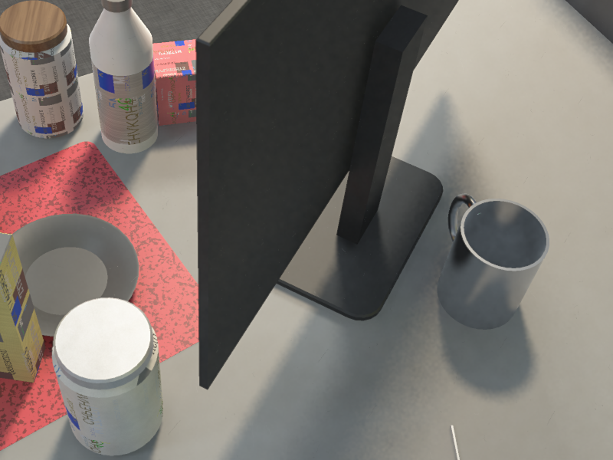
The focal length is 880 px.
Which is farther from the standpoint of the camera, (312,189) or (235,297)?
(312,189)

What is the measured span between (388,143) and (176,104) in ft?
0.931

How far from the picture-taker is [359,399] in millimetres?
839

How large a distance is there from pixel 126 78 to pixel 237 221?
14.91 inches

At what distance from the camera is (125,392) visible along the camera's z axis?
689mm

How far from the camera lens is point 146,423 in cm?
75.7

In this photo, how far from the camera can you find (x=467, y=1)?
121.7cm

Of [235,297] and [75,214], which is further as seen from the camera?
[75,214]

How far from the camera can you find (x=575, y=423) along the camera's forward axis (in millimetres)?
844

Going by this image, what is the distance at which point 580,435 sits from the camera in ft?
2.748

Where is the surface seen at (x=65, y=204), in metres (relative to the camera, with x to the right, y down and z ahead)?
(-0.259, -0.028, 0.944)

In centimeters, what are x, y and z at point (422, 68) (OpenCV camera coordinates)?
(14.9, -20.7, 112.6)

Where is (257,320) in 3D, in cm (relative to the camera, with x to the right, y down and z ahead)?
(-4.9, 9.0, 88.1)

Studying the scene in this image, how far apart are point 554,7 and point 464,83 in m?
0.222

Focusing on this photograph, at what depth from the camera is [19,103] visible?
95.7 centimetres

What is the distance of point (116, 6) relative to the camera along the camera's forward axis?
2.791 ft

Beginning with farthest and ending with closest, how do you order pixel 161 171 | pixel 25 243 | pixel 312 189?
pixel 161 171
pixel 25 243
pixel 312 189

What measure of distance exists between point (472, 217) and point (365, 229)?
125mm

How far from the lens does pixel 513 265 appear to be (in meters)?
0.918

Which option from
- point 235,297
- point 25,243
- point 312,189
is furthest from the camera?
point 25,243

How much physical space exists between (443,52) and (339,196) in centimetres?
29.8

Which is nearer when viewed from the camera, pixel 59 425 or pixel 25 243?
pixel 59 425

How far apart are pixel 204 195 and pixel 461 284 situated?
0.414 metres
